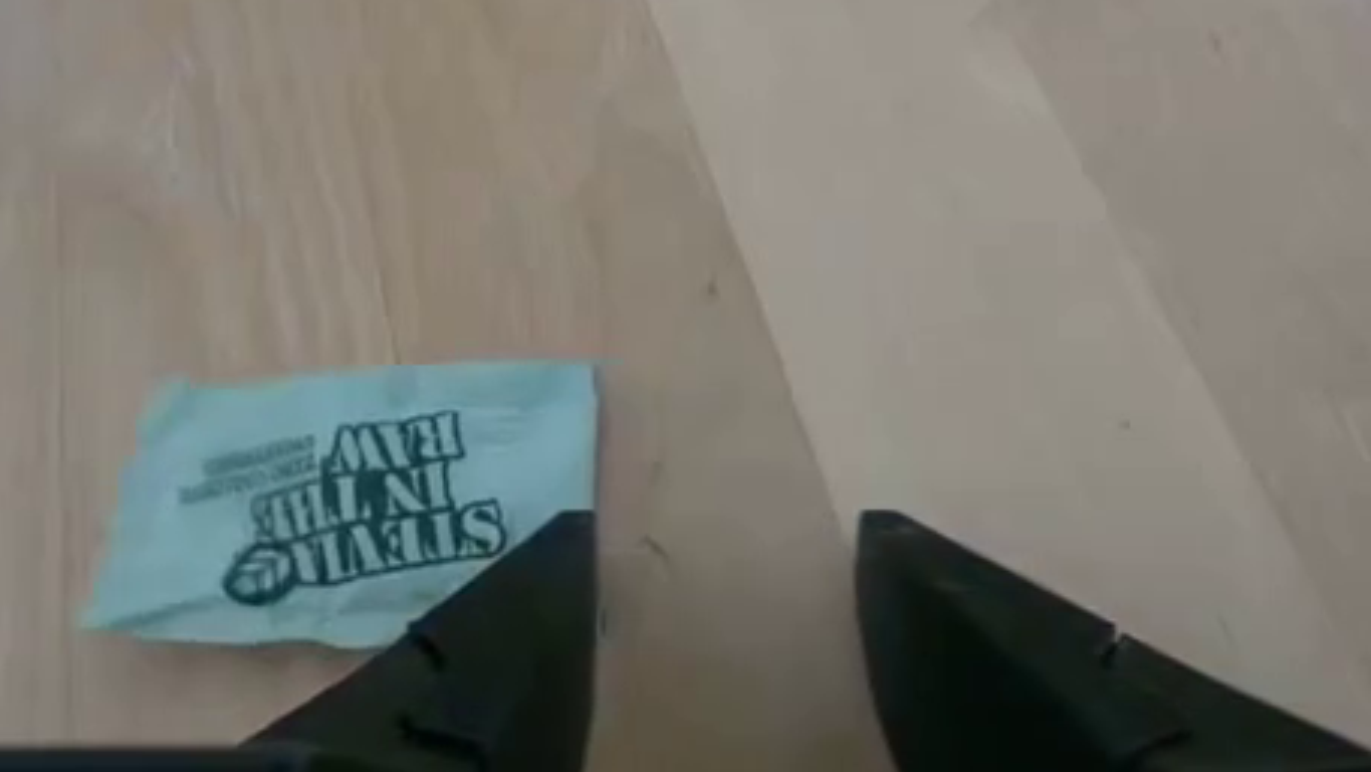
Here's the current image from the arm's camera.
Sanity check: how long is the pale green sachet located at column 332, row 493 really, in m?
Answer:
0.059 m
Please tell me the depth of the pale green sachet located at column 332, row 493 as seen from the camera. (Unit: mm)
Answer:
116 mm
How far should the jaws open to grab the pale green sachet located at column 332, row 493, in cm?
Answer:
3.3 cm
